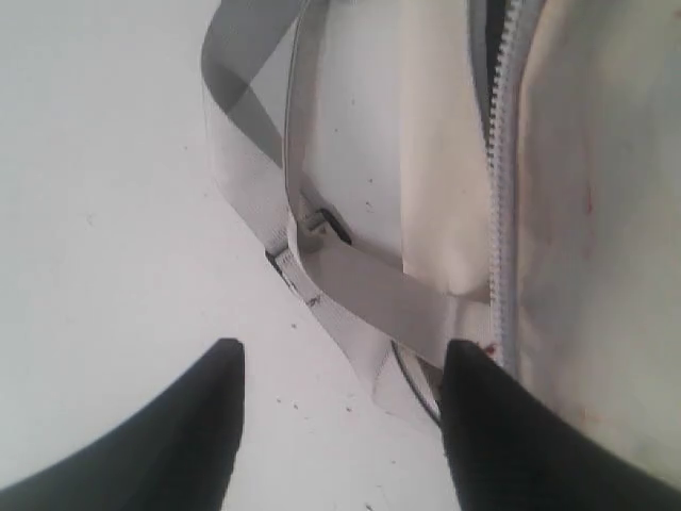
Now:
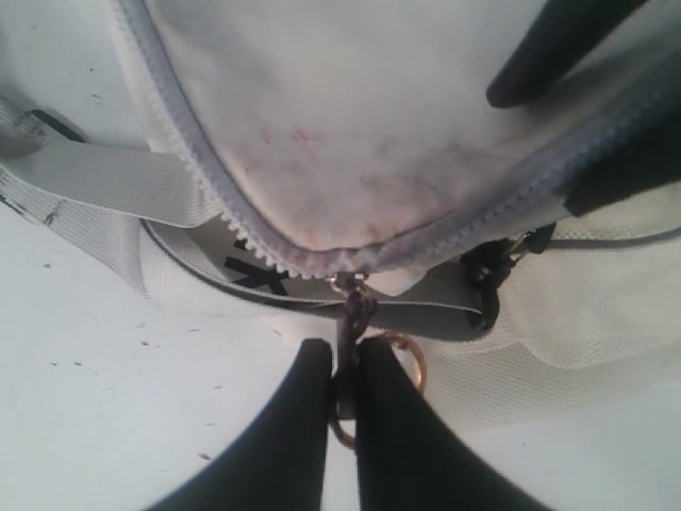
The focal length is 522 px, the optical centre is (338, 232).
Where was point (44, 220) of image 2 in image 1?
[307, 301]
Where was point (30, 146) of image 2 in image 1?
[315, 243]
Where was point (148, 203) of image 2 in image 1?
[400, 332]
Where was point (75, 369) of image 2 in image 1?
[294, 413]
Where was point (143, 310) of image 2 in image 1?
[357, 388]
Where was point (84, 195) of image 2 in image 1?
[348, 300]
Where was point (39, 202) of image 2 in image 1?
[307, 287]
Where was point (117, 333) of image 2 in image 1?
[332, 398]
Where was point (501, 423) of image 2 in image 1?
out of view
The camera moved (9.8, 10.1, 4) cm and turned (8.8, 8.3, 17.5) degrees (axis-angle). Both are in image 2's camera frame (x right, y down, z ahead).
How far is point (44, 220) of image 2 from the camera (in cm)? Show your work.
Match in image 1: (307, 301)
Lens distortion: small
With the camera's turn undone = (307, 301) rotated by (-8.8, -8.3, -17.5) degrees = (265, 404)
Parallax in x = 265 - 44 = 221 px
Pixels from centre = 265 - 338 = -73 px
Depth = (focal length · move right - pixels from centre · move ahead) / parallax = (522 · 9.8 - (-73) · 4) / 221 = (5115.6 - (-292)) / 221 = 5407.6 / 221 = 24.5 cm
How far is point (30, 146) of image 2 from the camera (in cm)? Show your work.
Match in image 1: (315, 243)
Lens distortion: small
With the camera's turn undone = (315, 243) rotated by (-8.8, -8.3, -17.5) degrees = (255, 342)
Parallax in x = 255 - 30 = 225 px
Pixels from centre = 255 - 338 = -83 px
Depth = (focal length · move right - pixels from centre · move ahead) / parallax = (522 · 9.8 - (-83) · 4) / 225 = (5115.6 - (-332)) / 225 = 5447.6 / 225 = 24.2 cm
